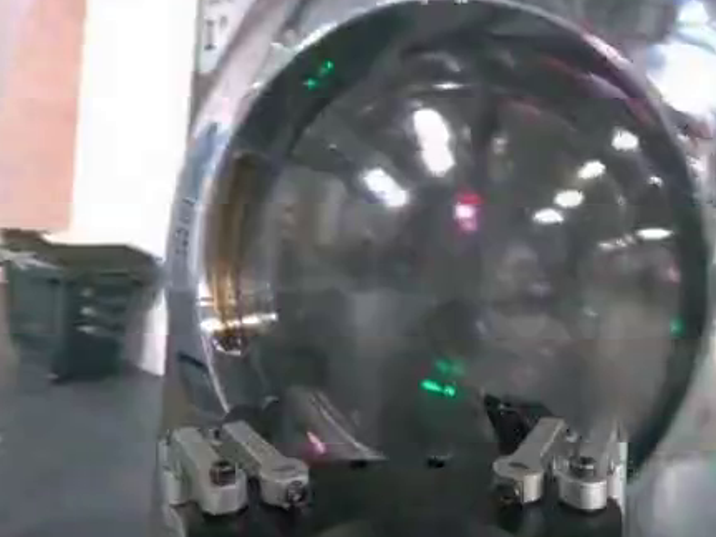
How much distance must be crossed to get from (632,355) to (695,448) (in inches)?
3.00

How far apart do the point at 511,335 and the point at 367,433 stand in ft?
0.55

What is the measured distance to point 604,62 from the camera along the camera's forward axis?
0.36 meters

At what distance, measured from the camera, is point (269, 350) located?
560 millimetres

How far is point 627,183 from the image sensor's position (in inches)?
15.50

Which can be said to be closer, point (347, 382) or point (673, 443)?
point (673, 443)

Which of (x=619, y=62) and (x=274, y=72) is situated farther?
(x=274, y=72)

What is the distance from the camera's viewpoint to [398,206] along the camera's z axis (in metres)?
0.50

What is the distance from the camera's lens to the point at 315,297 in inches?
21.40

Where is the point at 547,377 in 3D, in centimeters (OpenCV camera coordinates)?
(15.1, 8.6, 43.3)

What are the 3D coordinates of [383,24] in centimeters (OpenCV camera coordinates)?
(2.0, -19.4, 44.0)

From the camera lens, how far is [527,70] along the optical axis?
16.27 inches

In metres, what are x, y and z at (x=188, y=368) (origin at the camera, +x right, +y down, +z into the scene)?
(-0.171, 0.101, 0.549)

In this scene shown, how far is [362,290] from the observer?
521 millimetres

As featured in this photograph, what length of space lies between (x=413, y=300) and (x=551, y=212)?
14.1cm

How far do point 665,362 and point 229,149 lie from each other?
1.348ft

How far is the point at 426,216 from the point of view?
1.596ft

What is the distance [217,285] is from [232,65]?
0.703 feet

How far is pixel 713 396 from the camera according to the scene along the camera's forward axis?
1.104ft
